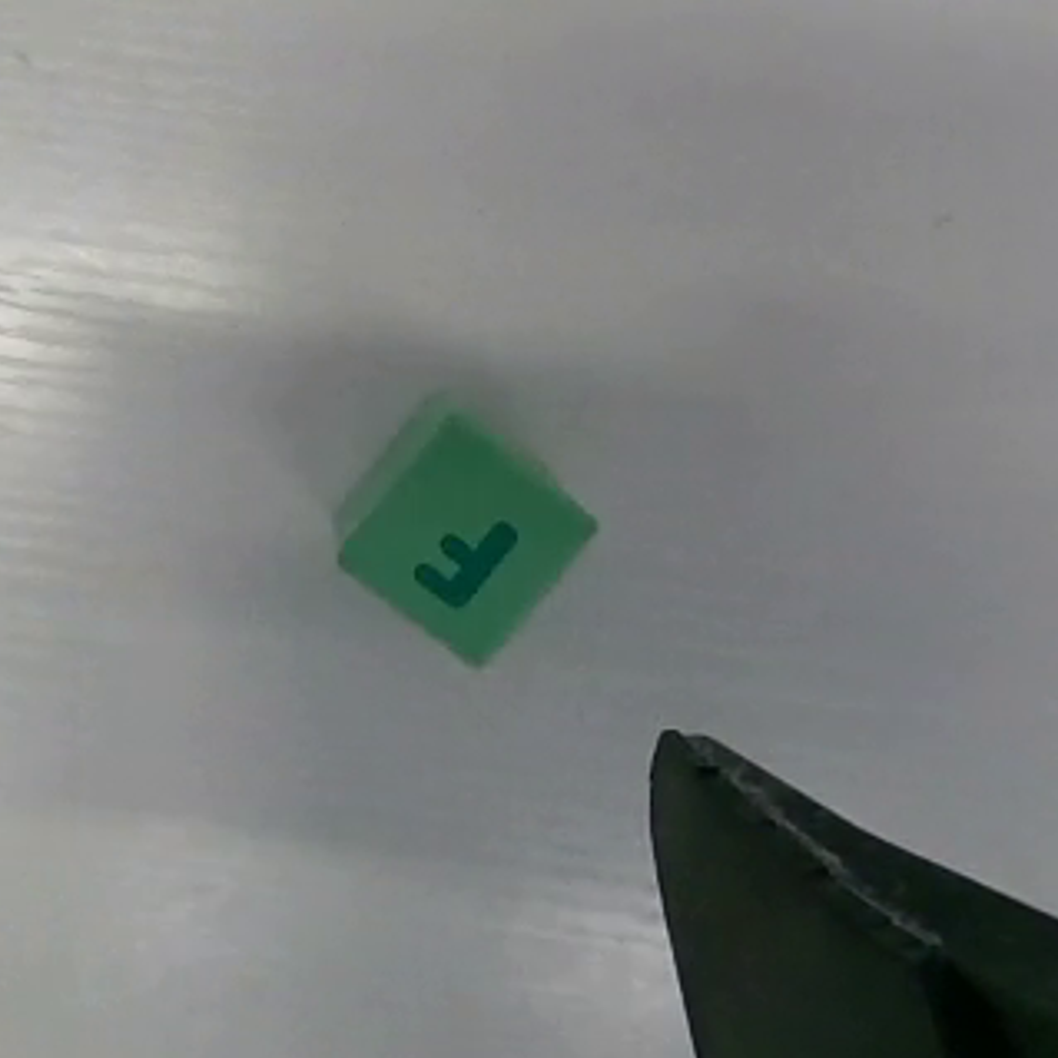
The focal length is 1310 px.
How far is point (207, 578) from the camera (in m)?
0.228
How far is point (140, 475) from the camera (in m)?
0.223
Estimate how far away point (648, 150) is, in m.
0.212
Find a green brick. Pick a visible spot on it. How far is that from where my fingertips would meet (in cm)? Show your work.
Where the fingertips would meet: at (291, 752), depth ≈ 14.9 cm
Green brick: at (459, 529), depth ≈ 19.6 cm
Ahead = object depth - fingertip depth = 19.6 - 14.9 = 4.7 cm
Right of the fingertips ≈ 2.3 cm
Down from the fingertips ≈ -2.8 cm
Distance = sqrt(ahead^2 + right^2 + down^2) = sqrt(4.7^2 + 2.3^2 + (-2.8)^2) = 5.9 cm
